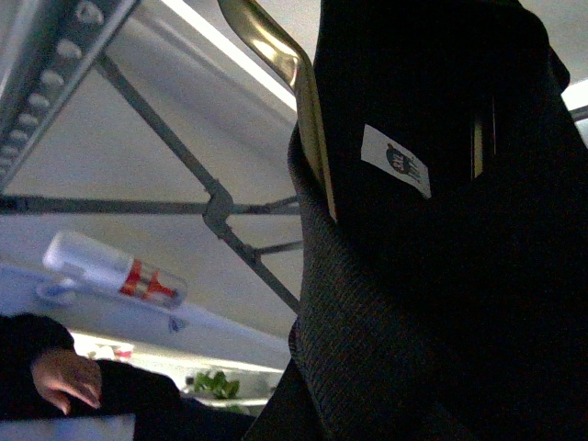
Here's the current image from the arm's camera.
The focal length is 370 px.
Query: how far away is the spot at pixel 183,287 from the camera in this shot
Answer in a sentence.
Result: In camera coordinates, the spot at pixel 183,287 has a depth of 995mm.
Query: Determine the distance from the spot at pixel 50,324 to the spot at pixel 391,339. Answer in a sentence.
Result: Going straight from the spot at pixel 50,324 to the spot at pixel 391,339 covers 1050mm.
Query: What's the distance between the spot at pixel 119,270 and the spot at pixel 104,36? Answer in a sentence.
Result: The real-world distance between the spot at pixel 119,270 and the spot at pixel 104,36 is approximately 698mm.
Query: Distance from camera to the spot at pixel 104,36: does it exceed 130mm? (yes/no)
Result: Yes.
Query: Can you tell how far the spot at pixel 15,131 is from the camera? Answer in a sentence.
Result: Seen from the camera, the spot at pixel 15,131 lies at a depth of 426mm.
